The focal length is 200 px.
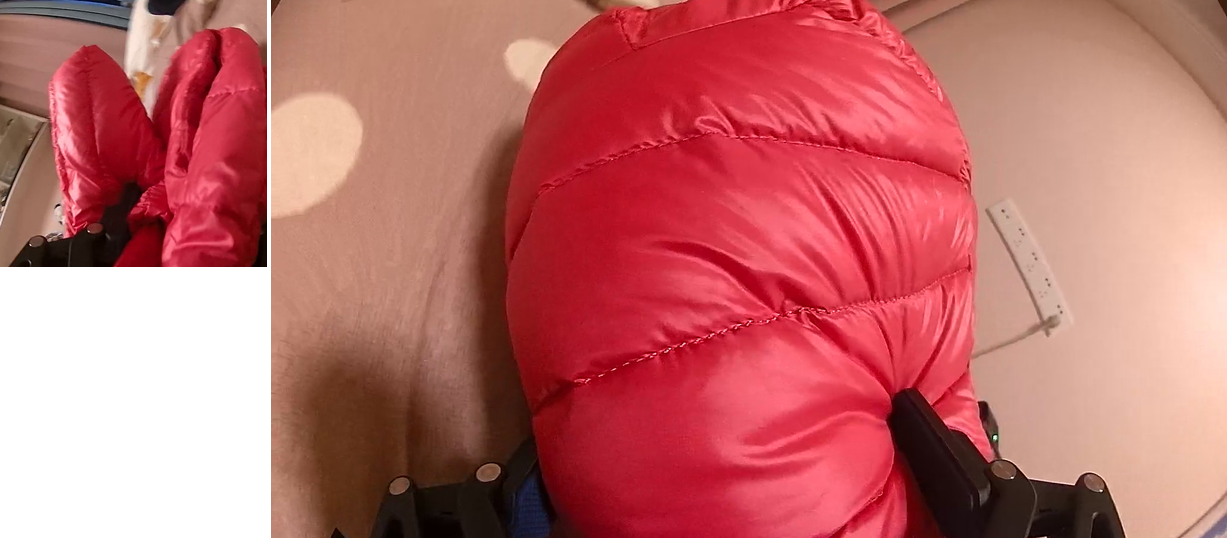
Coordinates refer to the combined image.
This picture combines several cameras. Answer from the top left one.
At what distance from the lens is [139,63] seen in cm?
80.3

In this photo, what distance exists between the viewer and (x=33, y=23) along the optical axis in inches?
52.32

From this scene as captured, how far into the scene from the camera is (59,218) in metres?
1.538

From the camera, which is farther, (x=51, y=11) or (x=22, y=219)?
(x=22, y=219)

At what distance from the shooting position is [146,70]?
80.2cm

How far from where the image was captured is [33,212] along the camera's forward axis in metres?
1.560

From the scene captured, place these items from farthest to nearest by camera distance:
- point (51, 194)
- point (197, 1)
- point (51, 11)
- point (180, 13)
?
point (51, 194) → point (51, 11) → point (180, 13) → point (197, 1)

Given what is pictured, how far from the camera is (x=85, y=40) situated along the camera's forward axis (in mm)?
1415

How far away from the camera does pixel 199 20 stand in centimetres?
44.1

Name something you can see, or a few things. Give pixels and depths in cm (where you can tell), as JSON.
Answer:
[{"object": "jacket", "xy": [210, 155]}, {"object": "white cloth", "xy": [144, 32], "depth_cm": 70.9}]

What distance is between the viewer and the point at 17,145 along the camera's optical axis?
1812 millimetres

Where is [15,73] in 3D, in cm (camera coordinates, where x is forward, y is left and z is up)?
(172.1, 121.3, 58.2)

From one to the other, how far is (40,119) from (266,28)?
2.129 metres

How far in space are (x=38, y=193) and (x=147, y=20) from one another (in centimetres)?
168.6

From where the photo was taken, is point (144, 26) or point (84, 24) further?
point (84, 24)

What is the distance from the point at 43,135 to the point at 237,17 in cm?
199.0

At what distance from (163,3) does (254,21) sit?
38.0 cm

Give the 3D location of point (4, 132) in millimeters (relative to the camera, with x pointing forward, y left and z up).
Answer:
(1836, 1378, 19)
